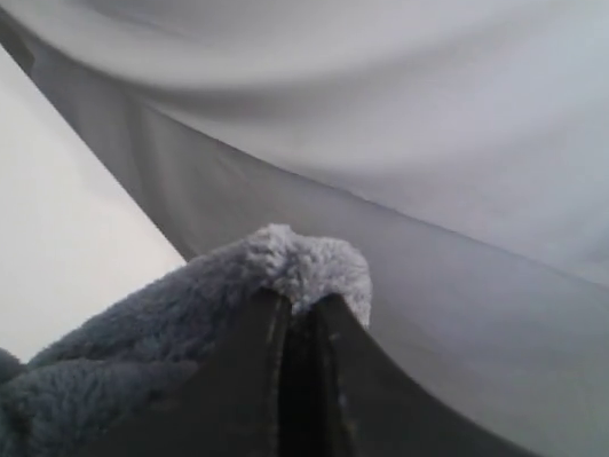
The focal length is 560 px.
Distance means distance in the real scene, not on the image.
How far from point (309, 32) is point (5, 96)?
49.0 cm

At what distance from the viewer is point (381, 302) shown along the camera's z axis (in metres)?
1.11

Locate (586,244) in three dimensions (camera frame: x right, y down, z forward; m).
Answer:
(0.421, 0.023, 0.864)

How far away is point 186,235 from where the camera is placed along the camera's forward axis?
54.01 inches

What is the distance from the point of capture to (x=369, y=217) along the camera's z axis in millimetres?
1062

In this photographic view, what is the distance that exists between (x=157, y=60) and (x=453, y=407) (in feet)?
2.95

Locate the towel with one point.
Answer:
(156, 337)

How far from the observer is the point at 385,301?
1102 millimetres

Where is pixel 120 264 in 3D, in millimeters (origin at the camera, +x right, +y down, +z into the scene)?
(-228, 44, 701)

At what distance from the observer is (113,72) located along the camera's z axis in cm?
120.7

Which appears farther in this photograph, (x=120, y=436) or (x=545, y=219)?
(x=545, y=219)

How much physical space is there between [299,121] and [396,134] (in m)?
0.20

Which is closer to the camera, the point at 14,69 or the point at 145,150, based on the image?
the point at 14,69

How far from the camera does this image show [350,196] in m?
1.07

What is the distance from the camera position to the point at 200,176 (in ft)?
4.24

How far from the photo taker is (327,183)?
1.08 m

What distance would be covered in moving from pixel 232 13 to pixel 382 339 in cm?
68.1

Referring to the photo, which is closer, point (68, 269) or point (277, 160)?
point (68, 269)
